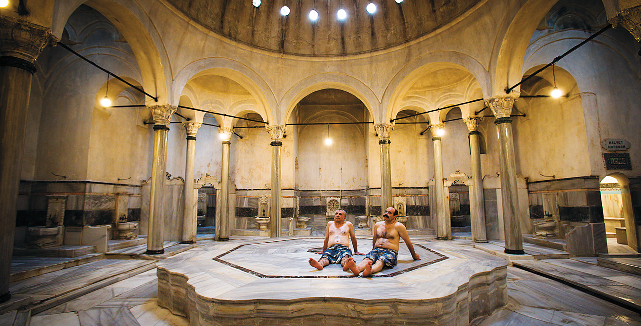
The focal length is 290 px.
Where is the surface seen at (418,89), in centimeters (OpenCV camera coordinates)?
(418, -313, 1233)

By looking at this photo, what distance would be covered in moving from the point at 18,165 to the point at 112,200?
633cm

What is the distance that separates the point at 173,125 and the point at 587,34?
16764 millimetres

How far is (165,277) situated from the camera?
503 cm

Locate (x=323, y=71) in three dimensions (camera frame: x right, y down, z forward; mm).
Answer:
(107, -3662, 11516)

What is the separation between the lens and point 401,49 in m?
10.8

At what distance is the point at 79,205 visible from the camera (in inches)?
362

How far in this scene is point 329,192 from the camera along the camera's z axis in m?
15.4

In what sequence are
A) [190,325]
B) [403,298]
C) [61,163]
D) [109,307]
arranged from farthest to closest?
1. [61,163]
2. [109,307]
3. [190,325]
4. [403,298]

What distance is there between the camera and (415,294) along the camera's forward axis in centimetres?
362

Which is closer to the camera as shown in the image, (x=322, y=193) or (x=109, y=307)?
(x=109, y=307)

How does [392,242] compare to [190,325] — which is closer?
[190,325]

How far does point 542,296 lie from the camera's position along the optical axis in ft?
17.3

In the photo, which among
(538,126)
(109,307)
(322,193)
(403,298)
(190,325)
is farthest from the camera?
(322,193)

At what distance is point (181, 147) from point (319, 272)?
41.1ft

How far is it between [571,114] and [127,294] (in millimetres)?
13345

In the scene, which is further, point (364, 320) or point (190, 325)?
point (190, 325)

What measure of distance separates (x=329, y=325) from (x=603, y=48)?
39.4 ft

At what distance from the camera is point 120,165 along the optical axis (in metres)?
11.0

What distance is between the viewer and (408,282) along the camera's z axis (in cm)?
413

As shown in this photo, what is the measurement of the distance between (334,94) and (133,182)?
9958mm

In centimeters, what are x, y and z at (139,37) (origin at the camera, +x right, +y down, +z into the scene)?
(-487, -339, 777)

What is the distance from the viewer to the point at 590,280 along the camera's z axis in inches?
232
